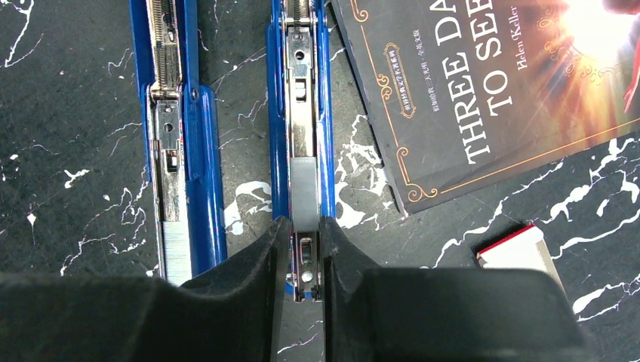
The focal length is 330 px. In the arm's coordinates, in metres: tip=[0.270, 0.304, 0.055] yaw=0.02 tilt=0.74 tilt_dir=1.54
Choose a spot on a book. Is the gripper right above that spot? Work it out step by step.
Book: pixel (496, 79)
Going straight down, the gripper lands at: (303, 222)
Offset right in the image ≈ 0.104 m
Offset up in the image ≈ 0.069 m
Image right, in the arm's axes = (cos(yaw), sin(yaw)) = (cos(0.02), sin(0.02)) = (1.000, 0.020)
Image up, in the arm's axes = (-sin(yaw), cos(yaw)) = (-0.020, 1.000)
Move = offset right × image right + offset up × image up = 0.104 × (1.000, 0.020) + 0.069 × (-0.020, 1.000) = (0.103, 0.071) m
Target = tip + move = (0.270, 0.304) + (0.103, 0.071) = (0.373, 0.375) m
Length of the move = √(0.103² + 0.071²) = 0.125 m
Lined up (within 0.02 m)? 0.125 ≥ 0.02, so no
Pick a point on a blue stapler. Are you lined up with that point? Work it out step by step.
Blue stapler: pixel (176, 99)
Going straight down, the gripper lands at: (303, 222)
Offset right in the image ≈ -0.058 m
Offset up in the image ≈ 0.055 m
Image right, in the arm's axes = (cos(yaw), sin(yaw)) = (cos(0.02), sin(0.02)) = (1.000, 0.020)
Image up, in the arm's axes = (-sin(yaw), cos(yaw)) = (-0.020, 1.000)
Move = offset right × image right + offset up × image up = -0.058 × (1.000, 0.020) + 0.055 × (-0.020, 1.000) = (-0.059, 0.054) m
Target = tip + move = (0.270, 0.304) + (-0.059, 0.054) = (0.211, 0.358) m
Length of the move = √((-0.059)² + 0.054²) = 0.080 m
Lined up (within 0.02 m)? 0.080 ≥ 0.02, so no
